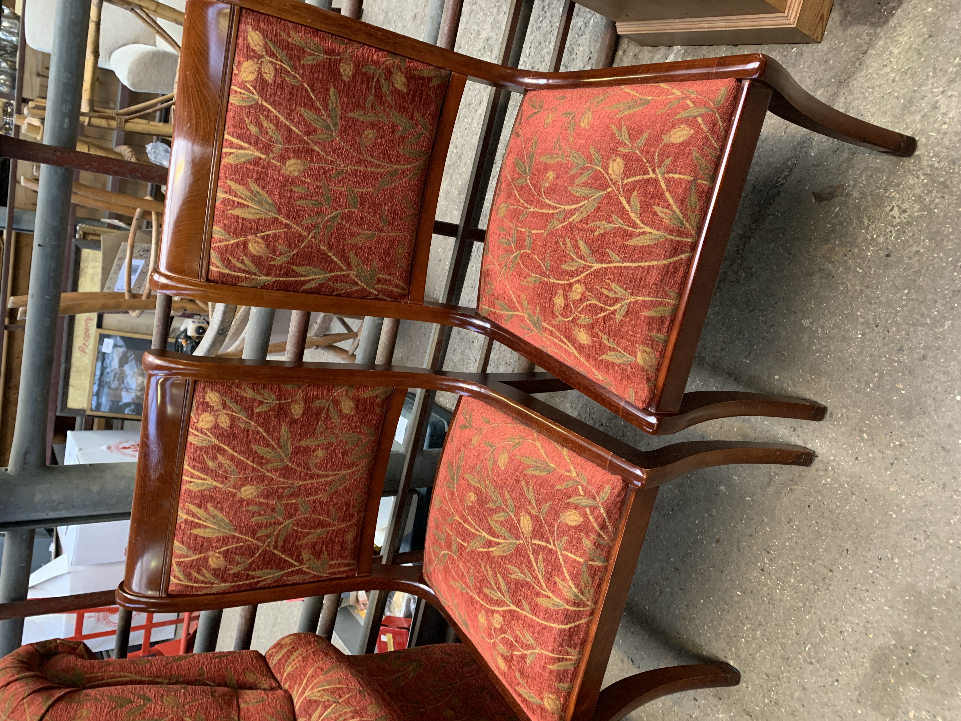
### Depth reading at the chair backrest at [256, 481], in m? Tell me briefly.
Close to 1.62 m.

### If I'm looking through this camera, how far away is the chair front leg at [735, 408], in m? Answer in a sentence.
It's about 1.47 m away.

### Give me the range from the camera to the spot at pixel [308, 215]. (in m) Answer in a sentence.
That's 1.50 m.

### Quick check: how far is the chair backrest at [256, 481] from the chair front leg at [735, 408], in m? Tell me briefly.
Roughly 0.87 m in a straight line.

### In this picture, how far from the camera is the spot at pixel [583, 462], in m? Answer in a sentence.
Its depth is about 1.42 m.

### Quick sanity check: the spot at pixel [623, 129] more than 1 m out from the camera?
Yes

